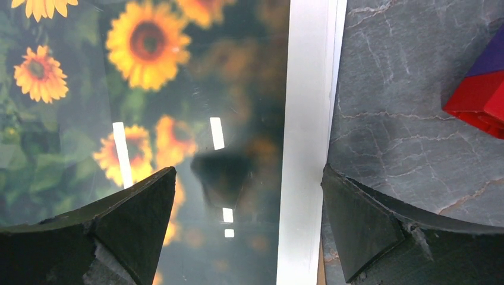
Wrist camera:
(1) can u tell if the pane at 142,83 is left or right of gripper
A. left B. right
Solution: A. left
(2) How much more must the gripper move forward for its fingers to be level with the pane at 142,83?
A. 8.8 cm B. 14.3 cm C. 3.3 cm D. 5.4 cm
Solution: D. 5.4 cm
